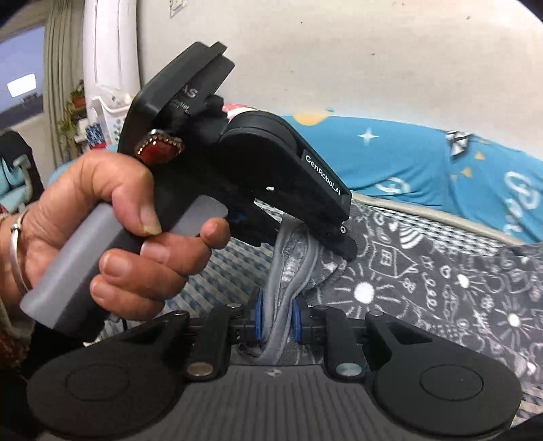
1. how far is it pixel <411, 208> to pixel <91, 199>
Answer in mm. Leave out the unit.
497
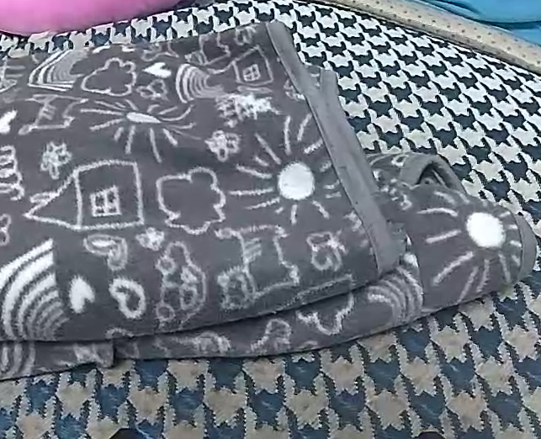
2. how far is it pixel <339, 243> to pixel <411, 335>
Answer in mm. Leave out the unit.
64
